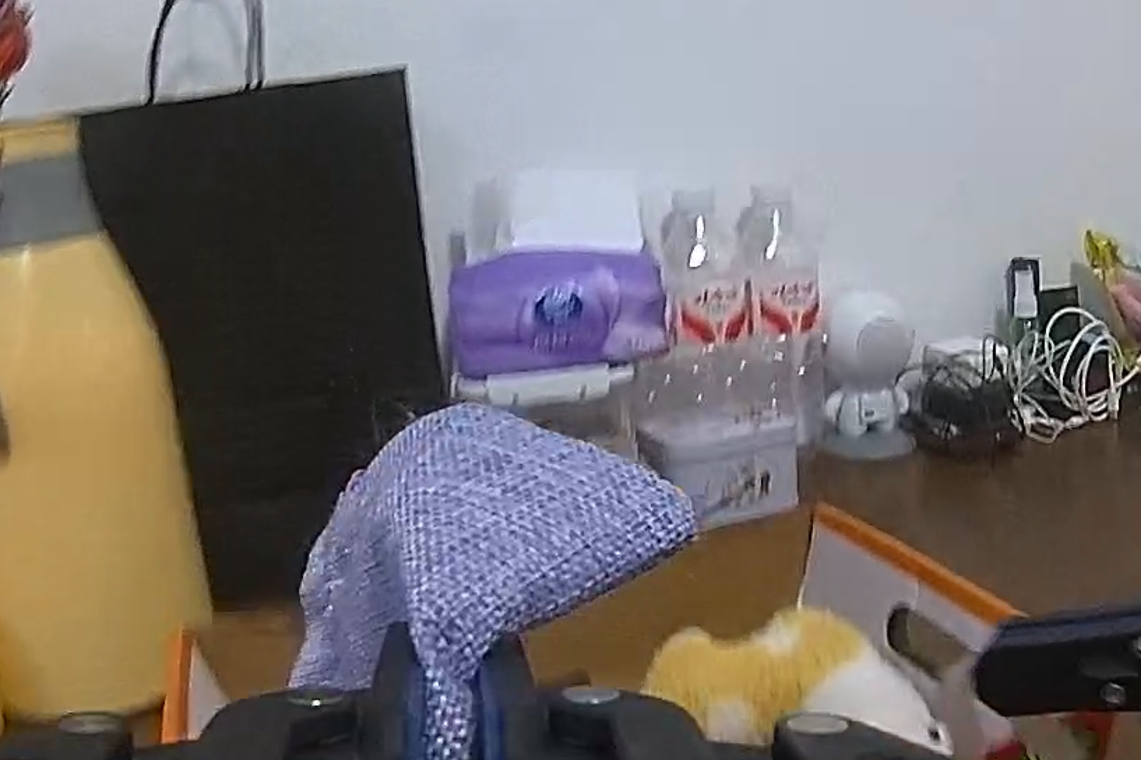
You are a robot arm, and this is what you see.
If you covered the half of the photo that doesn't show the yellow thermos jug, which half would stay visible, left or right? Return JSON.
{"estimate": "left"}

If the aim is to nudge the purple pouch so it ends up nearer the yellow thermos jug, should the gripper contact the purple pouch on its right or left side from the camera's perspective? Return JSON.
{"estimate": "right"}

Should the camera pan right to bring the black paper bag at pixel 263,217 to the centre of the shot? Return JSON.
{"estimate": "no"}

